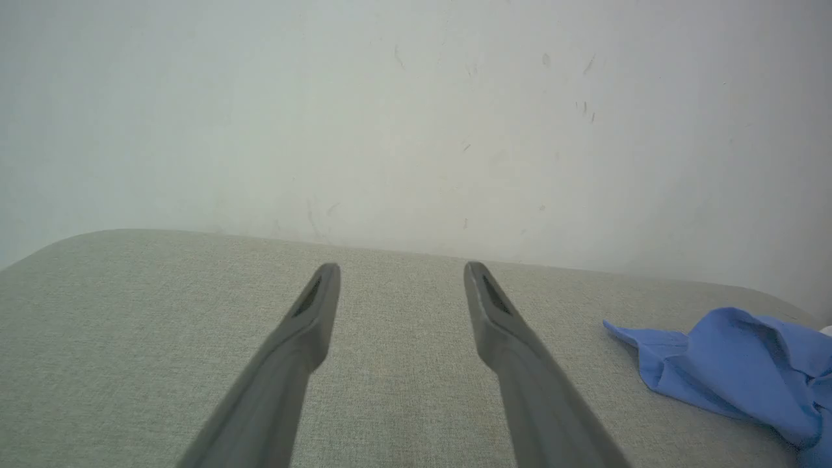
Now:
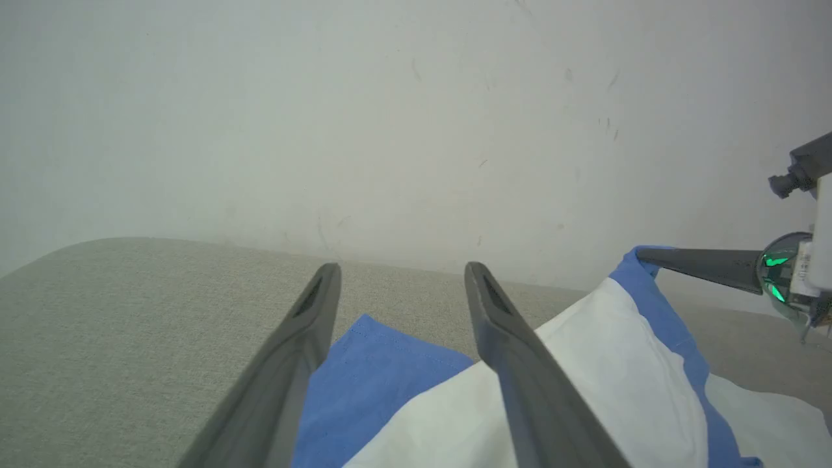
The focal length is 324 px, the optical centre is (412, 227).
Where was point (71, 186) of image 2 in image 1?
[60, 180]
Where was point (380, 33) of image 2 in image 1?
[363, 22]
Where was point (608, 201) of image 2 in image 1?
[586, 182]
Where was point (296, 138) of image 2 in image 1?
[284, 127]
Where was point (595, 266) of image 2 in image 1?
[575, 244]
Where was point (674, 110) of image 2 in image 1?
[648, 93]
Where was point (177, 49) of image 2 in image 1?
[162, 40]
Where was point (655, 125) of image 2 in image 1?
[630, 108]
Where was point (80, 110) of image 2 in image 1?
[67, 104]
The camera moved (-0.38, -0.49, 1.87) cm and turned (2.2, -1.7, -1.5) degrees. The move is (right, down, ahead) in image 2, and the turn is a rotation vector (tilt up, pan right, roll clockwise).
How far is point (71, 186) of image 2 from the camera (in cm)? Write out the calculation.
Match in image 1: (60, 180)
Lens distortion: too large to triangulate
Estimated depth: about 49.6 cm
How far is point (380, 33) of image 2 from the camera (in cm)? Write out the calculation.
Match in image 1: (363, 22)
Lens distortion: small
With the camera's turn undone = (363, 22) rotated by (-2.2, 1.7, 1.5) degrees = (379, 39)
Disparity in y = 39 - 33 = 6 px, too small to triangulate
Estimated depth: about 40.3 cm
